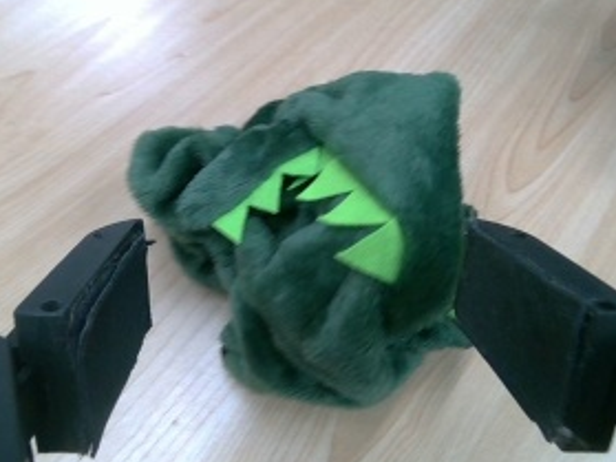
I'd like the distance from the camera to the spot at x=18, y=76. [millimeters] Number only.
280
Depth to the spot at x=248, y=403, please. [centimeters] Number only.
21.0
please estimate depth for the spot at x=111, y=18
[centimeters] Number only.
31.1
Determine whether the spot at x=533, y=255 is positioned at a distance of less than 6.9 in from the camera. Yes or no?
Yes
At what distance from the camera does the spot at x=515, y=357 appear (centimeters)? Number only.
8.8
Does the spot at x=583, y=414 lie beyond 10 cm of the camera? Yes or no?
No
